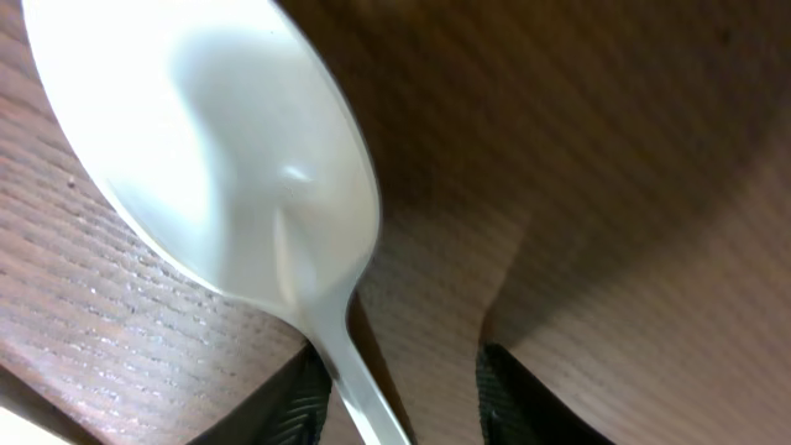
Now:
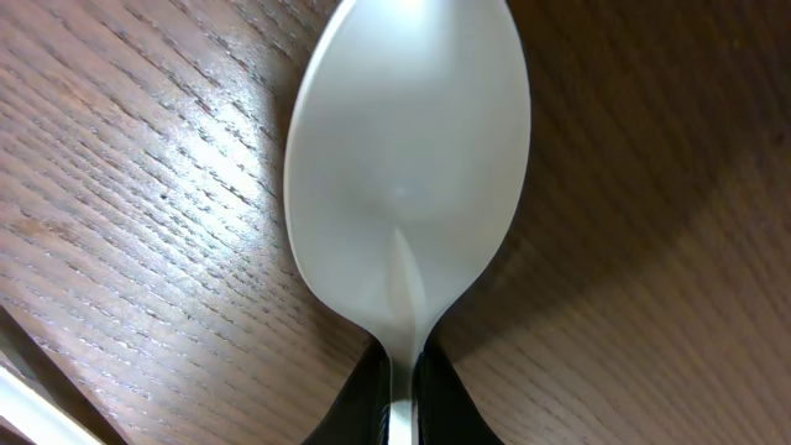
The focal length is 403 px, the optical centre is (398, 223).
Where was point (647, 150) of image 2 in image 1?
[575, 68]
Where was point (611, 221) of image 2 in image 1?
[553, 156]
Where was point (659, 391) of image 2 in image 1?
[646, 338]
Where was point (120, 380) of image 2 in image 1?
[82, 383]
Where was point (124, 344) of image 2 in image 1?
[76, 346]
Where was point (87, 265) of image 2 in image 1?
[13, 268]
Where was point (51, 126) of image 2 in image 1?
out of view
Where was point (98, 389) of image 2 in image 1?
[64, 395]
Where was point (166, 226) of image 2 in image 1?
[82, 217]
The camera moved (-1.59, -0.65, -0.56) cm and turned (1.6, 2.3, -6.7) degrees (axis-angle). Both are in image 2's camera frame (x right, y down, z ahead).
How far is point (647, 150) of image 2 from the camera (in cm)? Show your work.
Match in image 1: (575, 68)
Lens distortion: small
With the camera's turn undone = (575, 68) rotated by (-1.6, -2.3, 6.7) degrees = (570, 103)
Disparity in x = 570 - 647 = -77 px
Pixels from centre = 570 - 398 = 172 px
Depth = (focal length * move right - pixels from centre * move ahead) / disparity = (403 * (-1.59) - 172 * (-0.56)) / (-77) = (-640.77 - (-96.32)) / (-77) = -544.45 / (-77) = 7.1 cm
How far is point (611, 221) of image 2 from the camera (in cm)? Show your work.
Match in image 1: (553, 156)
Lens distortion: small
With the camera's turn undone = (553, 156) rotated by (-1.6, -2.3, 6.7) degrees = (540, 186)
Disparity in x = 540 - 611 = -71 px
Pixels from centre = 540 - 398 = 142 px
Depth = (focal length * move right - pixels from centre * move ahead) / disparity = (403 * (-1.59) - 142 * (-0.56)) / (-71) = (-640.77 - (-79.52)) / (-71) = -561.25 / (-71) = 7.9 cm
